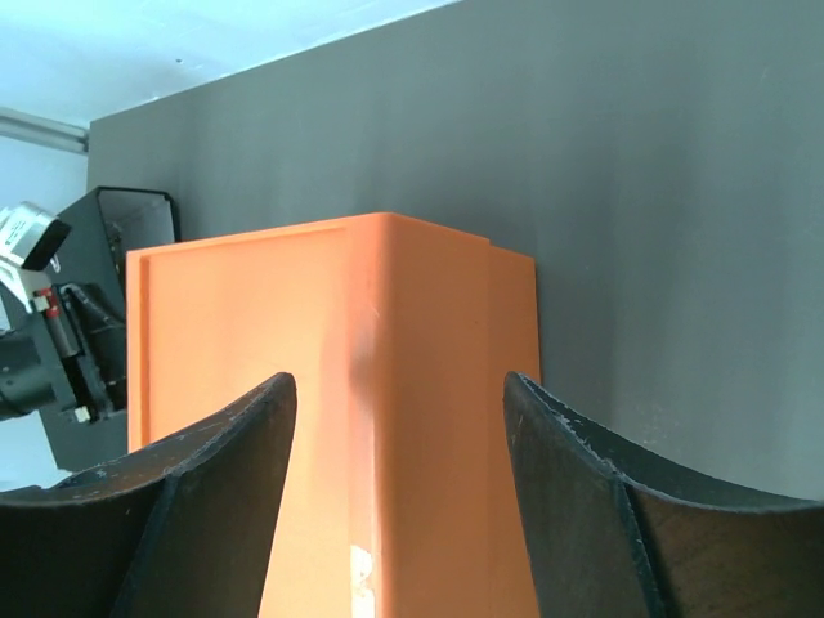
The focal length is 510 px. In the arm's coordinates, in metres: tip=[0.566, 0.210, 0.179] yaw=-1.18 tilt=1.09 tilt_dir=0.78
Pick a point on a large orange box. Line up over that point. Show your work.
Large orange box: at (399, 318)
Where the gripper would land: (567, 372)
Offset right in the image ≈ -0.008 m
Offset up in the image ≈ 0.021 m
Image right, in the arm's axes = (cos(yaw), sin(yaw)) = (cos(-1.18), sin(-1.18)) = (0.381, -0.925)
Image up, in the arm's axes = (-sin(yaw), cos(yaw)) = (0.925, 0.381)
Move = offset right × image right + offset up × image up = -0.008 × (0.381, -0.925) + 0.021 × (0.925, 0.381) = (0.016, 0.015) m
Target = tip + move = (0.566, 0.210) + (0.016, 0.015) = (0.582, 0.225) m
Length of the move = √(0.016² + 0.015²) = 0.022 m
Already lined up (within 0.02 m)? 0.022 ≥ 0.02, so no
